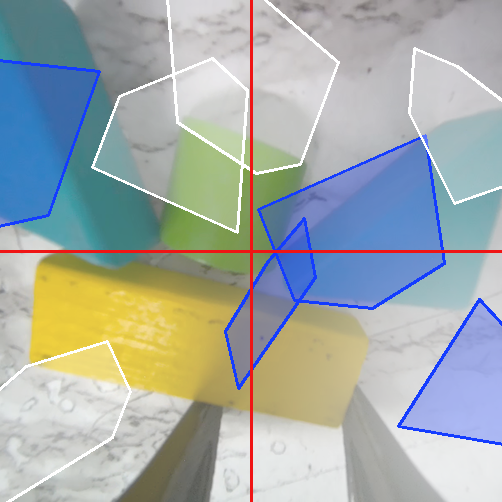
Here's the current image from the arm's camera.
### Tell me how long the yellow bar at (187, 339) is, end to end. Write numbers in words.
nine centimetres

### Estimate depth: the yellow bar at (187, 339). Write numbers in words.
eight centimetres

